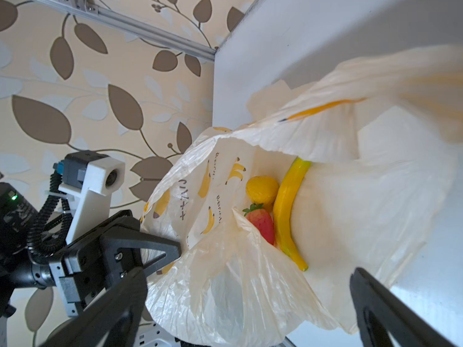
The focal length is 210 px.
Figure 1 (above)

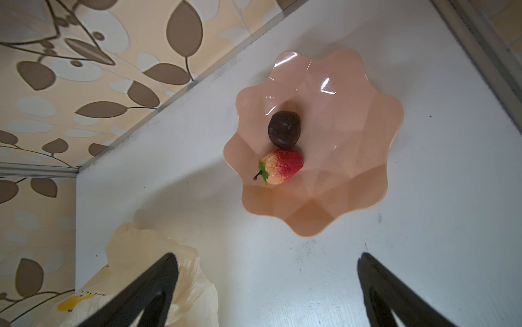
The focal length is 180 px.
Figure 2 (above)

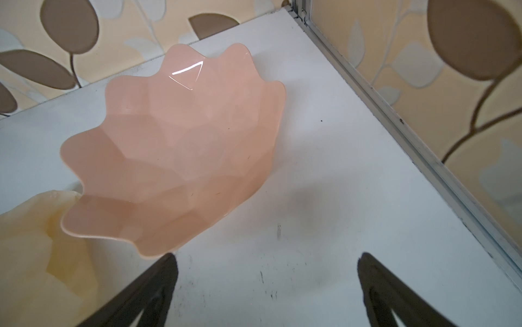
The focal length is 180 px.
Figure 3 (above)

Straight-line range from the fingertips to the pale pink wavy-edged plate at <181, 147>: 21.5 cm.
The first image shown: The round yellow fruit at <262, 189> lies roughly 30.5 cm from the fingertips.
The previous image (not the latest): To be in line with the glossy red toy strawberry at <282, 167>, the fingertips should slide 2.6 cm to the right.
